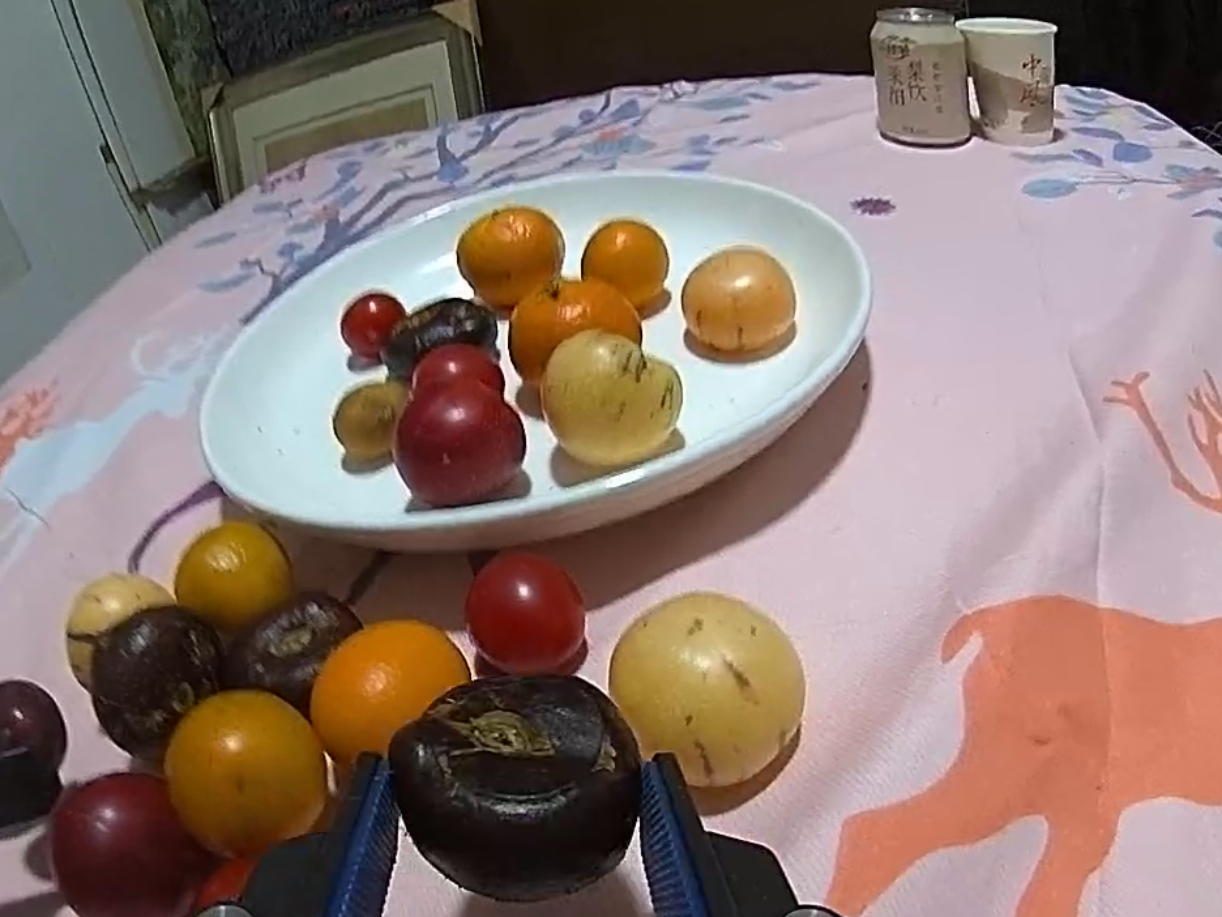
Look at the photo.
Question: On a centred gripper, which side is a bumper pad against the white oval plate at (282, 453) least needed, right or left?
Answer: Right

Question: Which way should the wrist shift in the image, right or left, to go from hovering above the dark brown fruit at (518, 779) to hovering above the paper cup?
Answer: Right

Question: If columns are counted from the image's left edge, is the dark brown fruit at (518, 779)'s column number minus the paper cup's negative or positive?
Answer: Negative

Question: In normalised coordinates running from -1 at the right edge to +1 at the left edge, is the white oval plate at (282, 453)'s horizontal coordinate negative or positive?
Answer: Positive

